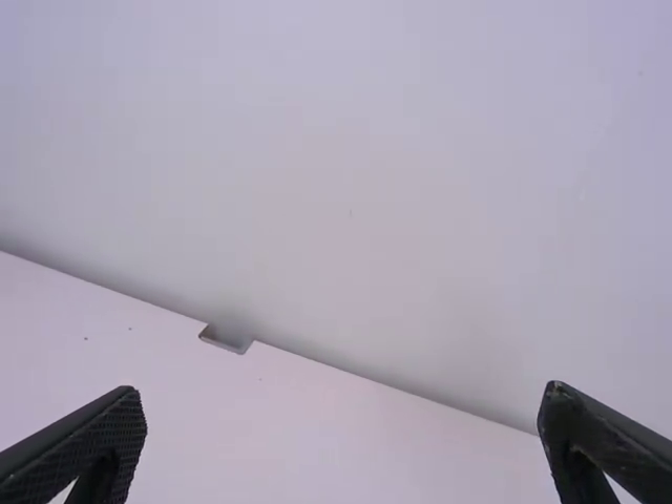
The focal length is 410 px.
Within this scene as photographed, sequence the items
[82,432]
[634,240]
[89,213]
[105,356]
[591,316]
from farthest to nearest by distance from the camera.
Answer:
[89,213]
[105,356]
[591,316]
[634,240]
[82,432]

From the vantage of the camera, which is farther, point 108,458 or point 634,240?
point 634,240

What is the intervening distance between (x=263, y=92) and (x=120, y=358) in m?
0.337

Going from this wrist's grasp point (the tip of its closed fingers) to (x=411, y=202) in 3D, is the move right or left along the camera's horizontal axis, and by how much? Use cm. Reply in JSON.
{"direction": "right", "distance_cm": 7.4}

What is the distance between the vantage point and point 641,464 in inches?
2.48

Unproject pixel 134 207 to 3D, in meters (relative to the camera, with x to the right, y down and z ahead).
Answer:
(-0.260, -0.064, 0.527)

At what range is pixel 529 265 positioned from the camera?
16.31 inches

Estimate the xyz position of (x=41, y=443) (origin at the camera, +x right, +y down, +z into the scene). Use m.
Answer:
(-0.048, 0.031, 0.067)

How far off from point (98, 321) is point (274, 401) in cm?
24.9

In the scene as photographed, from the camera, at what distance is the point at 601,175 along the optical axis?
36.1 centimetres

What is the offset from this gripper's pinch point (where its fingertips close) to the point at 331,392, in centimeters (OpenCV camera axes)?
(-0.8, 12.7, 39.6)

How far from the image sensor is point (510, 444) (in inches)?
18.63

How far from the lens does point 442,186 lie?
0.404m

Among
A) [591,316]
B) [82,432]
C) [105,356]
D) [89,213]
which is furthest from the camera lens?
[89,213]

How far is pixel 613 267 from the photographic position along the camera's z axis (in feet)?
1.288

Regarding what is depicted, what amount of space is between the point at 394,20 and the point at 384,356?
369mm

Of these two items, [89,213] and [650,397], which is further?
[89,213]

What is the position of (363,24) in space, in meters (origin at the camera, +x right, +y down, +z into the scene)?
(0.023, -0.205, 0.361)

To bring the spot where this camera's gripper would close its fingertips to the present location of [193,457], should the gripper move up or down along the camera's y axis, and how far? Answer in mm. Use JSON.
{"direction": "down", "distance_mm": 156}

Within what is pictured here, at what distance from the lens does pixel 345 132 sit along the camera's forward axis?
0.408 metres

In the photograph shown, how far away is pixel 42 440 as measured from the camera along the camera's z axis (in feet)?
0.222

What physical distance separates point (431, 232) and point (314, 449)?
254 mm

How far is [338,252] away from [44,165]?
0.410m

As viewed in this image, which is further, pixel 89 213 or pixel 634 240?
pixel 89 213

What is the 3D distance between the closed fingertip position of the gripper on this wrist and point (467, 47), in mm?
347

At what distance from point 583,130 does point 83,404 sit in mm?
539

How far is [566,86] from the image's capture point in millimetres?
339
